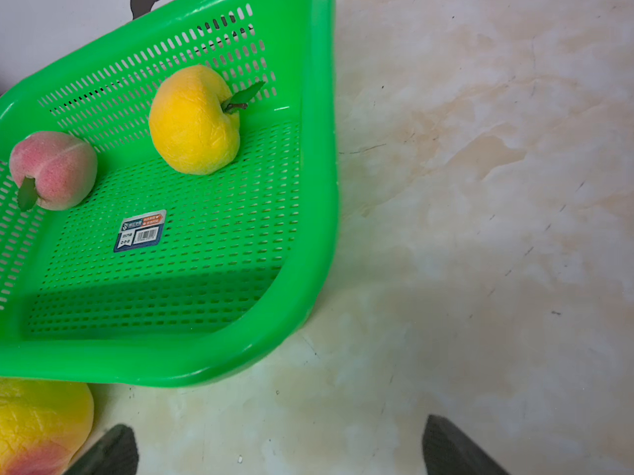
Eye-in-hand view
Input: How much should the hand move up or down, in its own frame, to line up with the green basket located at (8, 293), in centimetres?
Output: You'd move 8.9 cm down.
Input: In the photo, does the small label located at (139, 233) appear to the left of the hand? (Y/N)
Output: Y
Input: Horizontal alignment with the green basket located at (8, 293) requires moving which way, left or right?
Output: Looks like left.
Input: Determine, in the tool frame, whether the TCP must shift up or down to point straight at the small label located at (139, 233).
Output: Move down.
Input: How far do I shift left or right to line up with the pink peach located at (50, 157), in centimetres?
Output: About 22.8 cm to the left, I think.
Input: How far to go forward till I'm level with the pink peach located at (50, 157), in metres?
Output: 0.268 m.
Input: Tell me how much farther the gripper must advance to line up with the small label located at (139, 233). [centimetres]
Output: 22.0 cm or so.
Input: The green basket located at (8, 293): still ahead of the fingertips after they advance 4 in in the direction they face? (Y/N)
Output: Y
